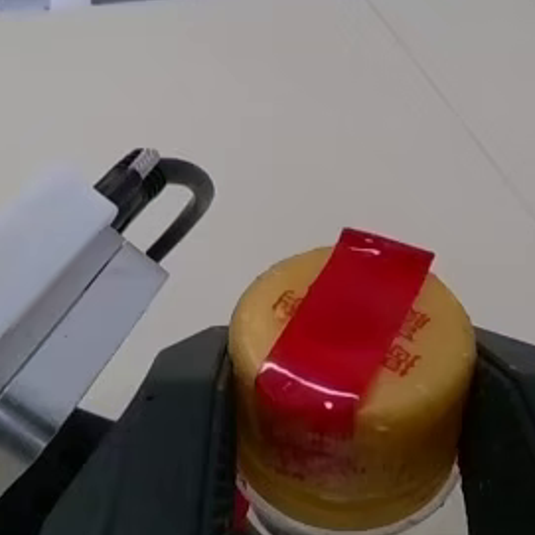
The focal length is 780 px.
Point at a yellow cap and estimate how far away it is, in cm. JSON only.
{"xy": [376, 472], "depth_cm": 8.4}
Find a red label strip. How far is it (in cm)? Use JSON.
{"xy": [326, 354], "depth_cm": 8.4}
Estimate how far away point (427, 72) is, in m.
0.516
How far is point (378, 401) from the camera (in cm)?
8.0
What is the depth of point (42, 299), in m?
0.107
